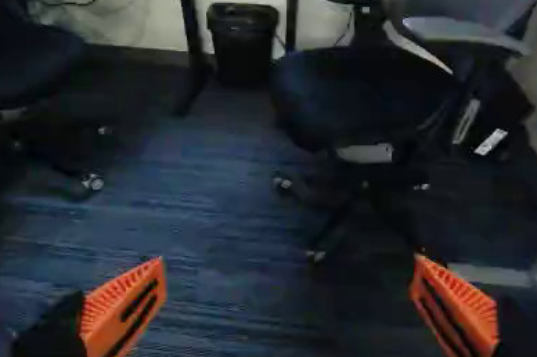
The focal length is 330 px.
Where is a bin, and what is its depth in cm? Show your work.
Location: (244, 42)
Opposite edges: (213, 45), (271, 45)
Apparent span = 271 − 213 = 58 px
Physical span ≈ 31.7 cm
Depth = focal length × physical span ÷ apparent span = 330 × 31.7 ÷ 58 = 180.4 cm
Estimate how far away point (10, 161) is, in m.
1.31
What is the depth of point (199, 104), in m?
1.82
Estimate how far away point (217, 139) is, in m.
1.60
